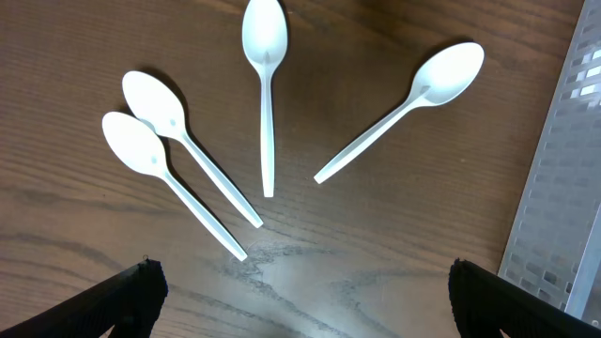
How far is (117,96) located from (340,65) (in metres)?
0.197

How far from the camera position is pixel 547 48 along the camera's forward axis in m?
0.251

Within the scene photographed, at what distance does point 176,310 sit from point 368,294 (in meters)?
0.175

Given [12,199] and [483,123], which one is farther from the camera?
[12,199]

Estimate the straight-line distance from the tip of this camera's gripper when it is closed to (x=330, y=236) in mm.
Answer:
175

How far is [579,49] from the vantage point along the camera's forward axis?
0.239m

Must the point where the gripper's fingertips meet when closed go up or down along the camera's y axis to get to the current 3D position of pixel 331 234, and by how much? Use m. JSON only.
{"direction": "down", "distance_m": 0.023}

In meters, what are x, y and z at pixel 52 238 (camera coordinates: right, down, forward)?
(-0.231, 0.064, 0.277)

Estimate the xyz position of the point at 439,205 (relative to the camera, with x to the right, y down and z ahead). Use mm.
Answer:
(117, 30, 261)

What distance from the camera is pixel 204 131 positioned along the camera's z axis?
266 millimetres

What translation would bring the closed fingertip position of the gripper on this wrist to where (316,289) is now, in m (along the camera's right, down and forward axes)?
(0.013, 0.073, 0.175)

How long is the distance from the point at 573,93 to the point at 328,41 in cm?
19.5

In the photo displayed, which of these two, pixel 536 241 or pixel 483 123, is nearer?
pixel 536 241

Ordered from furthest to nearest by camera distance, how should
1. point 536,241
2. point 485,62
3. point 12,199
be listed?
point 12,199
point 485,62
point 536,241

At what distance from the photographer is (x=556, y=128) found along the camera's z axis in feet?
0.782

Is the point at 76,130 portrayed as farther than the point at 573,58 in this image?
Yes

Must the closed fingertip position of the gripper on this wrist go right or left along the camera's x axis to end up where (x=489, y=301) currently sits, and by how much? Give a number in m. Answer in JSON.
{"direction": "right", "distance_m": 0.047}

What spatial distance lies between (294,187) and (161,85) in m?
0.140

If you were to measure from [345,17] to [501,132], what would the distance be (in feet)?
0.540

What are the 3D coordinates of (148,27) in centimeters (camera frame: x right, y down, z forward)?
(-13.4, -12.3, 26.3)

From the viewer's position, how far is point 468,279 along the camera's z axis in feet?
0.275

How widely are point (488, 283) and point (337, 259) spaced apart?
0.656 ft

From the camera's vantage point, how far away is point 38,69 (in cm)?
26.9

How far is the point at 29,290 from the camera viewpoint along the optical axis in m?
0.281

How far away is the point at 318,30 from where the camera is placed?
25.7cm

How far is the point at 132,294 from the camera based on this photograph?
8.0 centimetres

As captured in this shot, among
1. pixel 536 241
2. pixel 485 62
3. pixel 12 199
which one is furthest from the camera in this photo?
pixel 12 199
